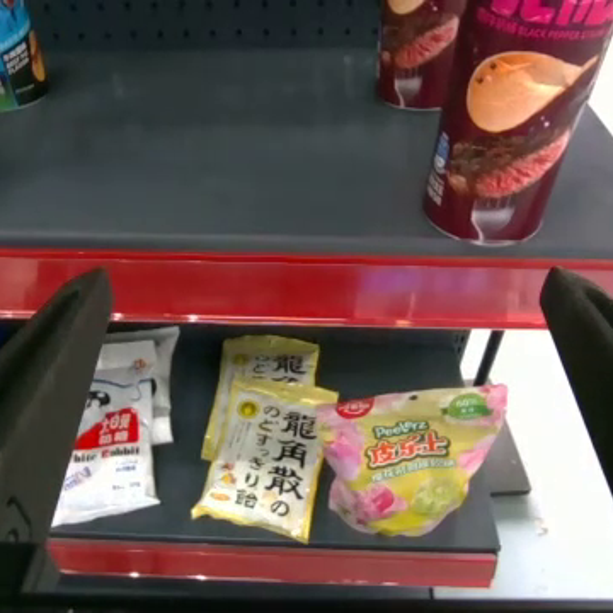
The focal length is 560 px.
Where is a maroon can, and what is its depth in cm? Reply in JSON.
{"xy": [530, 57], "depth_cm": 23.2}
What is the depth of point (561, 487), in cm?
116.9
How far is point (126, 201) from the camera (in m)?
0.335
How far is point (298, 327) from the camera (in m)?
0.795
